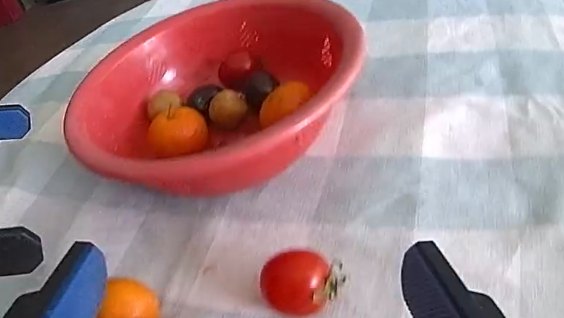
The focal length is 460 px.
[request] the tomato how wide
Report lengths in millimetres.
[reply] 34 mm.
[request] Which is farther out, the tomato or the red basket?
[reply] The red basket.
